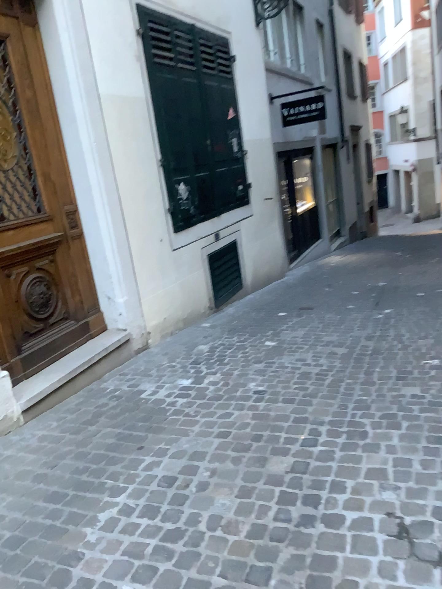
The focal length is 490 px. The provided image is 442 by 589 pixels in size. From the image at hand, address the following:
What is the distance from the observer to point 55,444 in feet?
8.69

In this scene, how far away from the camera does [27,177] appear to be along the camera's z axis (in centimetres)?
336

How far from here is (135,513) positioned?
2012 mm

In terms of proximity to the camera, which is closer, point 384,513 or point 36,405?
point 384,513

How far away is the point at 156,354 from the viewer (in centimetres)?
399

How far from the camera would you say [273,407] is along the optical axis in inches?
111

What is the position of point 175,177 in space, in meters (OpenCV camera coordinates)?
(-0.43, -1.05, 4.64)

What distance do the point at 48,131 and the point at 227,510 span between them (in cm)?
285

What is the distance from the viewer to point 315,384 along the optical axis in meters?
3.10

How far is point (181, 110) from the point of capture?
4.77 m

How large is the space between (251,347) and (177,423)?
1.33 meters

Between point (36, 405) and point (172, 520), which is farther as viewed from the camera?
point (36, 405)

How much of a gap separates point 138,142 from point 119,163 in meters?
0.30

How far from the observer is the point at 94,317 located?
3941 mm

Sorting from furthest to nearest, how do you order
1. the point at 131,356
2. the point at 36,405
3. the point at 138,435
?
1. the point at 131,356
2. the point at 36,405
3. the point at 138,435

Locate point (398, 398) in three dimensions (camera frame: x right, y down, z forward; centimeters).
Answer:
(100, 62, 274)

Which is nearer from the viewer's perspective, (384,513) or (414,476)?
(384,513)

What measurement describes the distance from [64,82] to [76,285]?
4.86ft

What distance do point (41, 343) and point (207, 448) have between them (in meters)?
1.57

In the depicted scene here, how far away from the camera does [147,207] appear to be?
4262 millimetres

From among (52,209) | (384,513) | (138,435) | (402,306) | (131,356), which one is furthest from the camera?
(402,306)

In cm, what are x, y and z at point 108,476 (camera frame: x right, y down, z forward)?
(-52, 88, 230)

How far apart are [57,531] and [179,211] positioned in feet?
10.7
